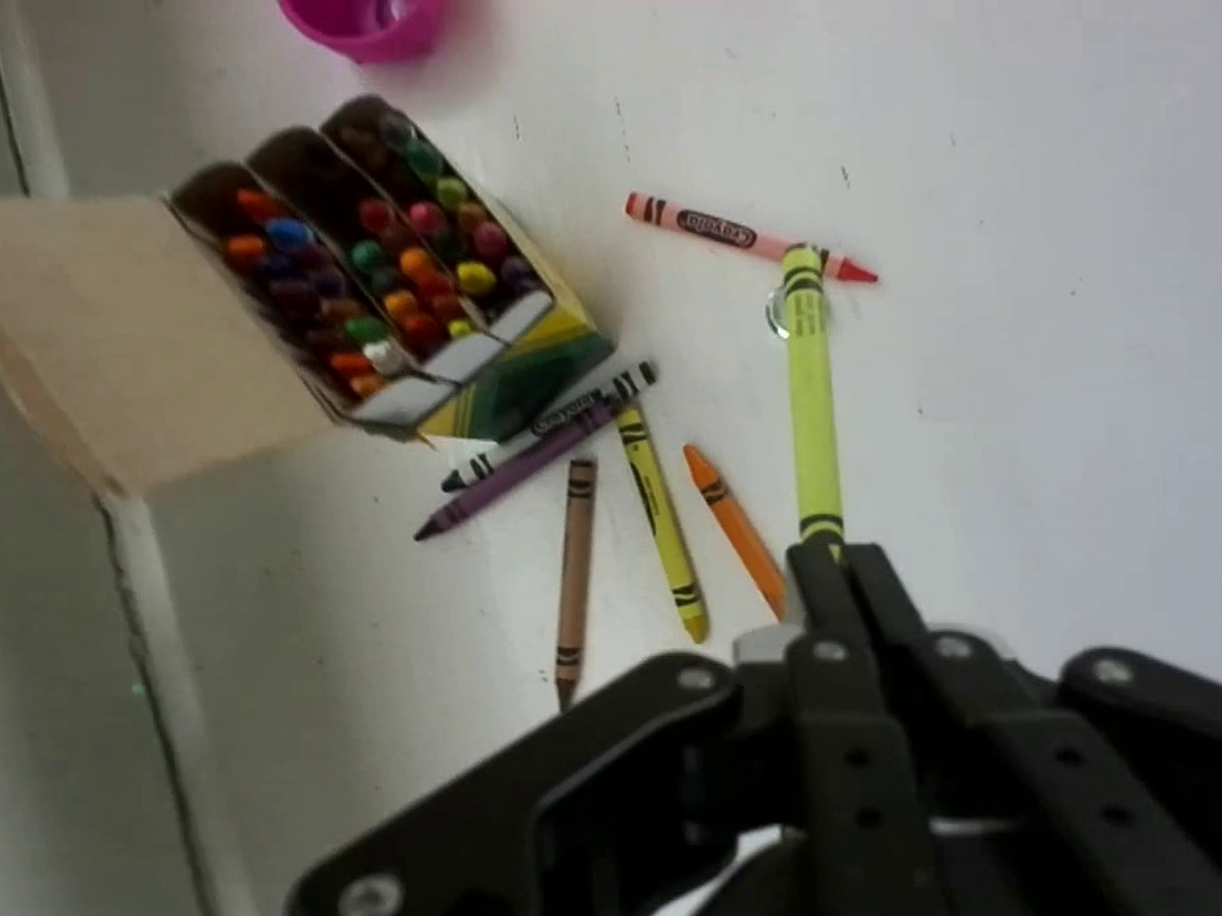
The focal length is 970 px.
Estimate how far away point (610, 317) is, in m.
0.35
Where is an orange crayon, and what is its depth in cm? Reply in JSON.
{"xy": [709, 483], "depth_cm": 34.0}
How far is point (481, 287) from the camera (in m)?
0.26
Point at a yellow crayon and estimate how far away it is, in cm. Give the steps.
Position in the image: (634, 426)
Opposite edges: (625, 406), (702, 641)
Apparent span = sqrt((702 - 625)**2 + (641 - 406)**2) = 247 px
Real span ~ 8.7 cm
Depth = focal length * real span / apparent span = 970 * 8.7 / 247 = 34.2 cm
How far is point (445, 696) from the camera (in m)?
0.36
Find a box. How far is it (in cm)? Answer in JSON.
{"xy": [164, 371], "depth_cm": 20.9}
